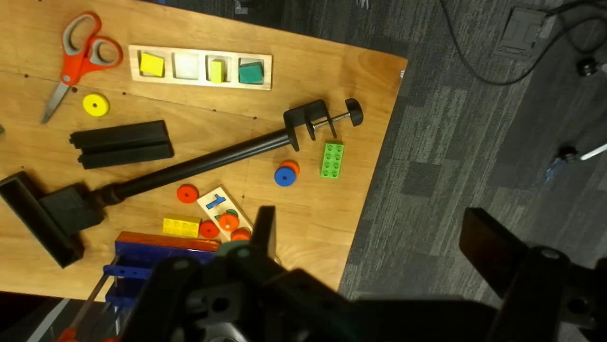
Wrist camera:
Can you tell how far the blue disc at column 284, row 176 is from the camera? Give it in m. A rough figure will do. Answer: Roughly 0.62 m.
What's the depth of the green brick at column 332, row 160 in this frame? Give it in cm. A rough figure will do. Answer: Roughly 60 cm.
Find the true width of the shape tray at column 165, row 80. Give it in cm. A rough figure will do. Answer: Roughly 6 cm.
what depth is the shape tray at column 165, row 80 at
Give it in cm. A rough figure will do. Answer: Roughly 56 cm.
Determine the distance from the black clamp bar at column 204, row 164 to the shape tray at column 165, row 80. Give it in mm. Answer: Roughly 146 mm.
